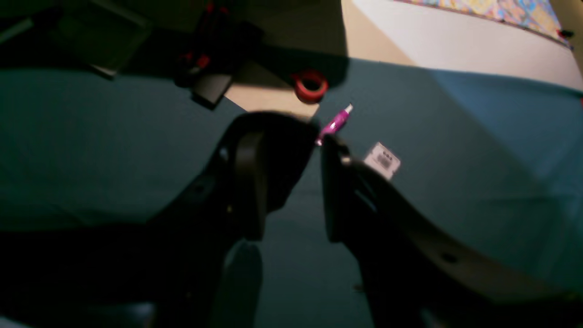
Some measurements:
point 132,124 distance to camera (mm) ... 325
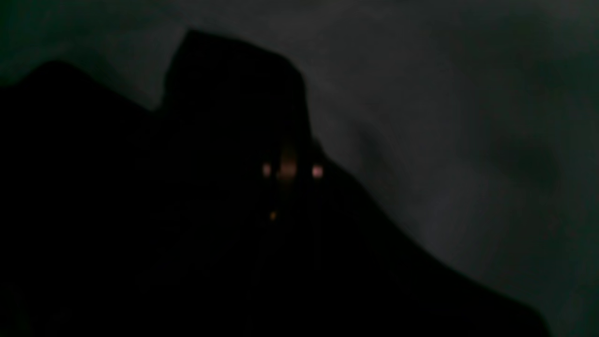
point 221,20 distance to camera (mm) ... 144
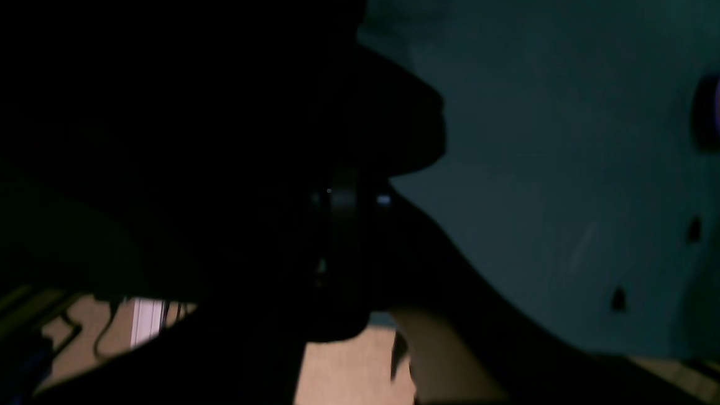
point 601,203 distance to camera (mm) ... 240
